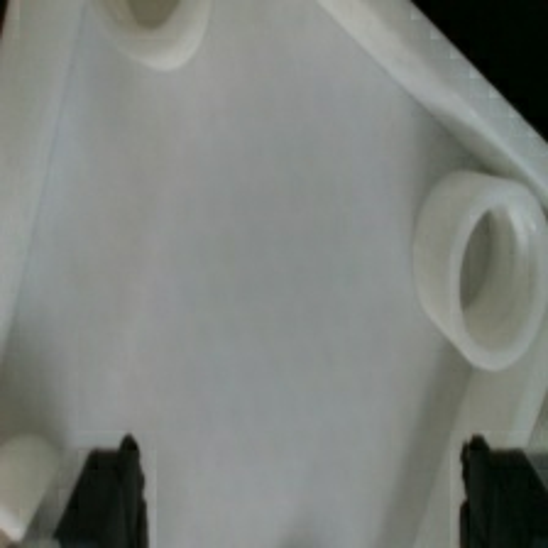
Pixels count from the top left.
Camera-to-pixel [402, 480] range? 15.0 cm
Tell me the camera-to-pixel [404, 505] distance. 15.1 cm
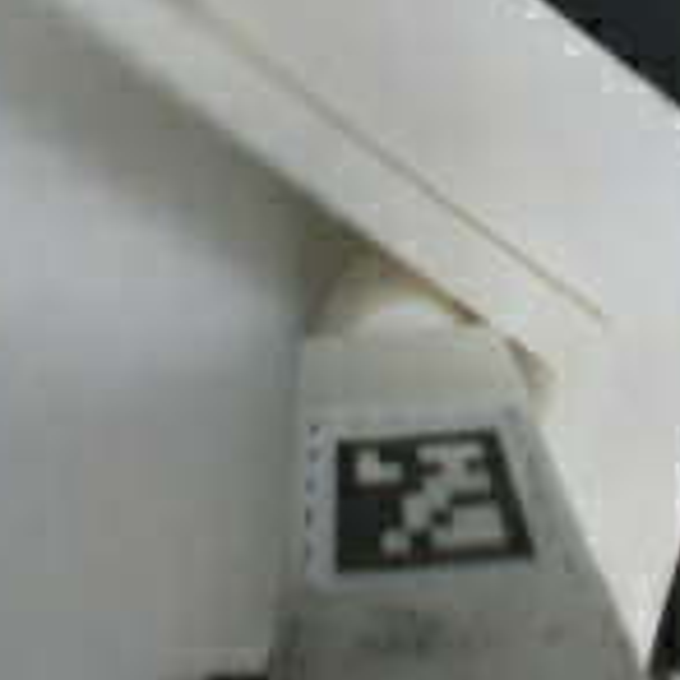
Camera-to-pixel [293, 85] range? 10.8 cm
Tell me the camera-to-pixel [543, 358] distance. 11.2 cm
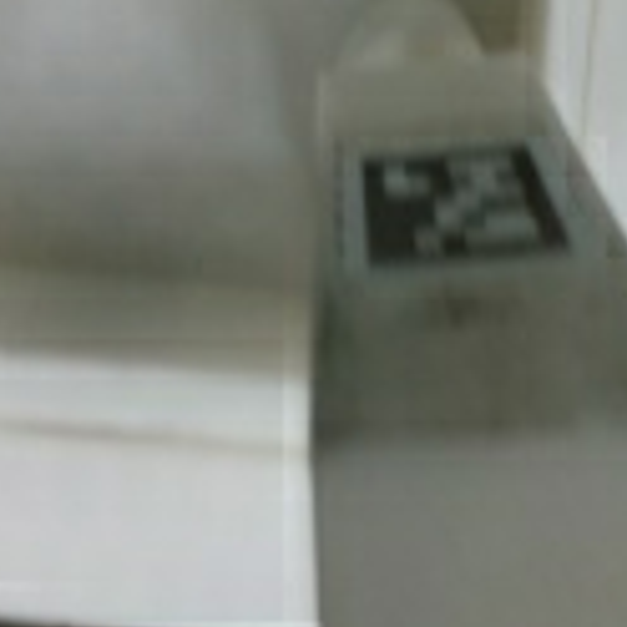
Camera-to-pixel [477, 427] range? 5.8 cm
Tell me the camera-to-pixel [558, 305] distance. 6.9 cm
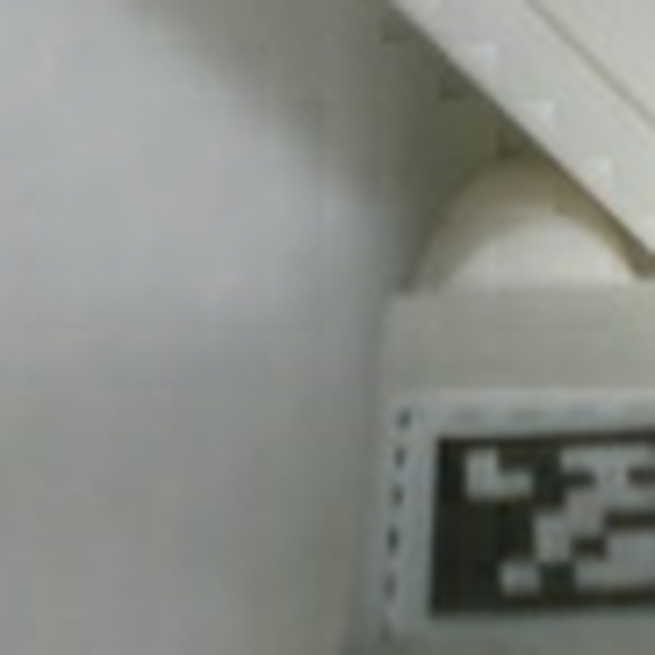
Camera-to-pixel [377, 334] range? 15.1 cm
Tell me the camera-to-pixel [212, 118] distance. 15.0 cm
